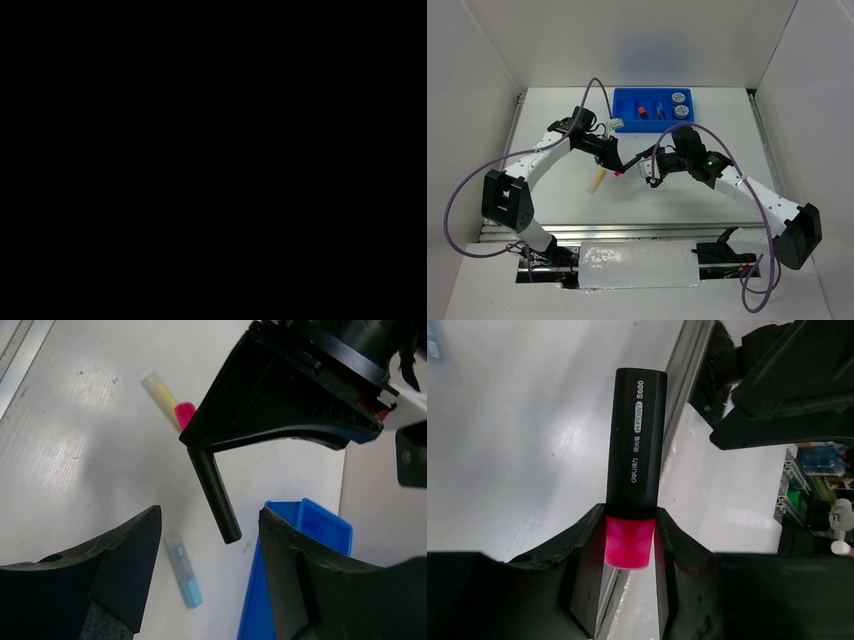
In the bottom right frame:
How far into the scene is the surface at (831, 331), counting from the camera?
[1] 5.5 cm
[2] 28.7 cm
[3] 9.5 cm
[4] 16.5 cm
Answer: 3
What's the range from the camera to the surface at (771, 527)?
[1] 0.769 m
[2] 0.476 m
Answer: 1
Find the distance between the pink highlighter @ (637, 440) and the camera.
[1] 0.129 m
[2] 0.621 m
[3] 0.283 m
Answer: 1
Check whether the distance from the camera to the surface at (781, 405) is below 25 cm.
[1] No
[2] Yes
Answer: 2
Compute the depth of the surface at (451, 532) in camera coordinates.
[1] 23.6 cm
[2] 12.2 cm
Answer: 1
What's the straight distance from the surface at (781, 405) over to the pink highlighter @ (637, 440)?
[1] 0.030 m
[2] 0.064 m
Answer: 2
